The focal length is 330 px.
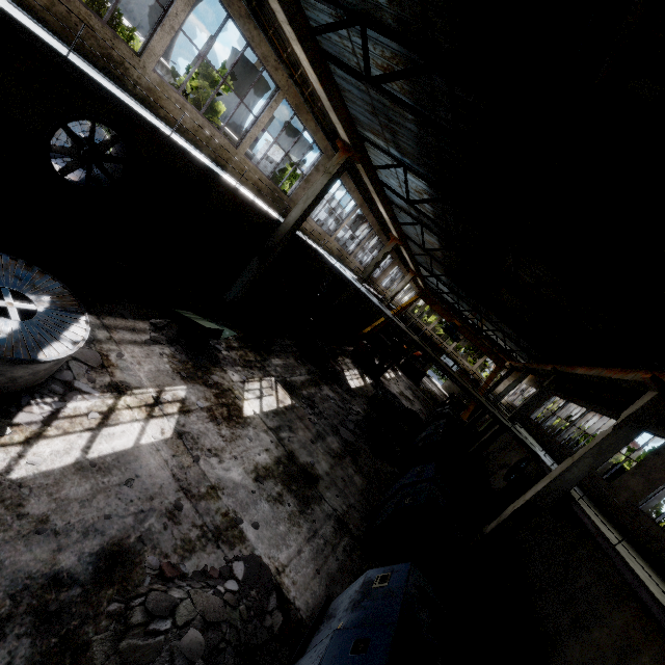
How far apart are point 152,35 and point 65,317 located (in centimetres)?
814

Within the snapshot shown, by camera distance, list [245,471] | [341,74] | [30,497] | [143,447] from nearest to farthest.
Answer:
[30,497], [143,447], [245,471], [341,74]

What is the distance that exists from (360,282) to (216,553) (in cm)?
1883

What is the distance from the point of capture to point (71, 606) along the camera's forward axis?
363 centimetres

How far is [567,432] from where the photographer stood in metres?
19.8

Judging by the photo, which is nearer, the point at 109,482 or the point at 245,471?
the point at 109,482

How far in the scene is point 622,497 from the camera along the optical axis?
38.0ft

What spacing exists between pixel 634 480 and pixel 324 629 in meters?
12.8

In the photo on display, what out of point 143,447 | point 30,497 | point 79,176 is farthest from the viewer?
point 79,176

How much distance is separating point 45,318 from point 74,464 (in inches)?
89.3

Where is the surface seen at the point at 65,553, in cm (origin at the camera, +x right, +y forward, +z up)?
(-316, 395, -262)

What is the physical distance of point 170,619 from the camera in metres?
3.88

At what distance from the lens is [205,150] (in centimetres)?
1172

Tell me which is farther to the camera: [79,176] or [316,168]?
[316,168]

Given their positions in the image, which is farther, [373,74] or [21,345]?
[373,74]

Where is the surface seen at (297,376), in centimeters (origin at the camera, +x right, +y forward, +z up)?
(-138, 1321, -175)

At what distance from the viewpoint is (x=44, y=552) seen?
382cm

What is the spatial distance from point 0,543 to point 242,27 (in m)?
13.0

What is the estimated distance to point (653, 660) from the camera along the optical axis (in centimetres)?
703

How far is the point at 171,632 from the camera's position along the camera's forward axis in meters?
3.79

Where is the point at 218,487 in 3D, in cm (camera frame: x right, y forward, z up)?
(-214, 626, -292)

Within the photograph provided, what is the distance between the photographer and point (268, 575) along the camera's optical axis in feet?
18.3

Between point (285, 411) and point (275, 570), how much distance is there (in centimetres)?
487
